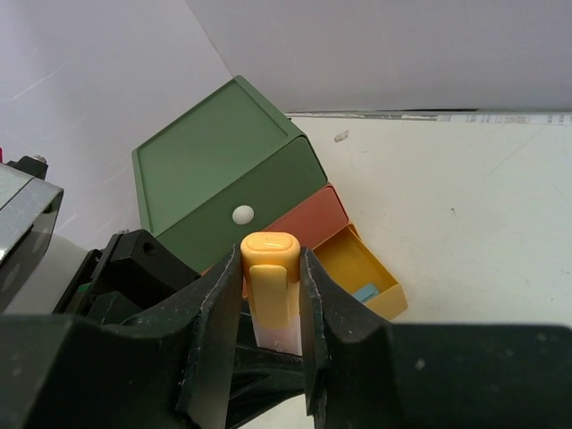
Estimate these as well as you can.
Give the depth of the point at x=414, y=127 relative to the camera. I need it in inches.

21.6 inches

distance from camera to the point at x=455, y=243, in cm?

41.2 centimeters

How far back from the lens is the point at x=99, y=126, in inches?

24.7 inches

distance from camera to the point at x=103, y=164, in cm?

64.7 centimeters

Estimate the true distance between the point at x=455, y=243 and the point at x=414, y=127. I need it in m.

0.222 meters

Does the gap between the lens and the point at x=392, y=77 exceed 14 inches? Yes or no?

Yes

